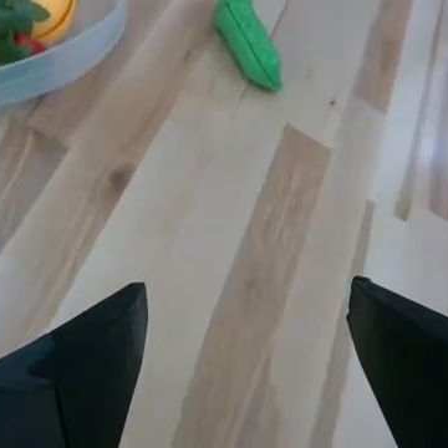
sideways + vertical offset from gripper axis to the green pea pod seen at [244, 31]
Right by 1.8 centimetres, then up by 9.3 centimetres.
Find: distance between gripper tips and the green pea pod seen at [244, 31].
Approx. 27.4 centimetres.
